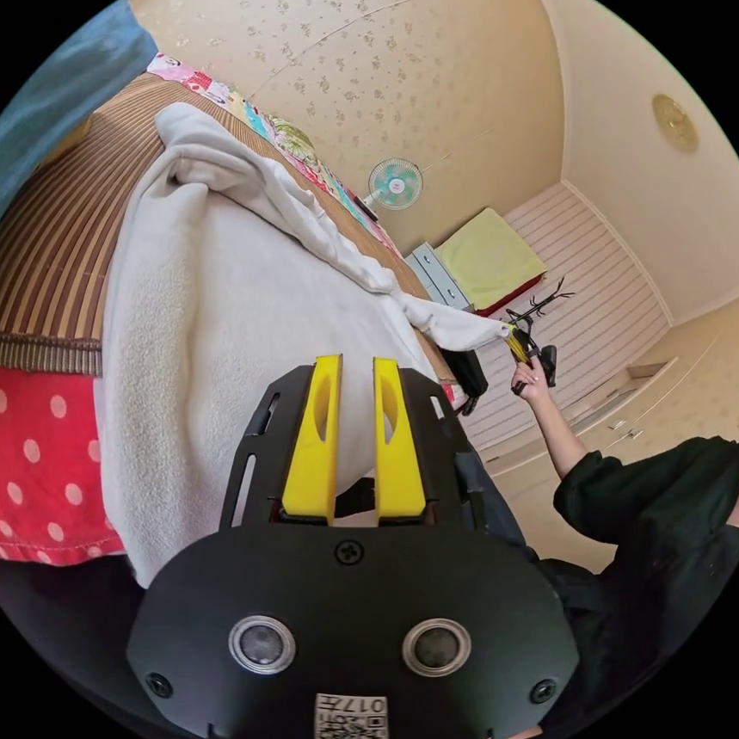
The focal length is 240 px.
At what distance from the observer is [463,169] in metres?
1.75

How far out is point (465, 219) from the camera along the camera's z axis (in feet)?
7.86

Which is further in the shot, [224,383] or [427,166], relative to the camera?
[427,166]

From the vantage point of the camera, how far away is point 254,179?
0.734 feet

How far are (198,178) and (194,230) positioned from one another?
0.10 meters

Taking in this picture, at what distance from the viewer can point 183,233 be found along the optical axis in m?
0.13

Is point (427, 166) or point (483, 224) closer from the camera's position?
point (427, 166)

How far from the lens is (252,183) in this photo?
0.748 ft

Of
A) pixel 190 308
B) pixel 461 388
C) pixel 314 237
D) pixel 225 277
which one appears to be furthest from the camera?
pixel 461 388

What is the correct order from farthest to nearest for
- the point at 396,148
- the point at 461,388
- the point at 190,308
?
1. the point at 396,148
2. the point at 461,388
3. the point at 190,308

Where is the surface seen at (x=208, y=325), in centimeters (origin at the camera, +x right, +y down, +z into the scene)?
(-11.1, -3.0, 14.4)

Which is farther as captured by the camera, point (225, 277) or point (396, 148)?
point (396, 148)

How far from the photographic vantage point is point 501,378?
2.61 metres

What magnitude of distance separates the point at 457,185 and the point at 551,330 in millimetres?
1862

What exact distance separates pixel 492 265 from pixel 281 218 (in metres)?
2.65

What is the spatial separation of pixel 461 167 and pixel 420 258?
109.5cm

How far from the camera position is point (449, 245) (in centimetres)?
250.6

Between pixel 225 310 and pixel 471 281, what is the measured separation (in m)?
2.72

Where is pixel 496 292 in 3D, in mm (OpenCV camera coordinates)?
(1355, -808, 2295)

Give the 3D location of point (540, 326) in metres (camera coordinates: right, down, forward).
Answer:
(1.954, -0.474, 2.345)

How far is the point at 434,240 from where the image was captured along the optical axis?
2.57 meters

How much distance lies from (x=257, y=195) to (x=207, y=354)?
24.9 cm

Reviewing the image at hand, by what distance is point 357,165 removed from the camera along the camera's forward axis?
145.5 cm
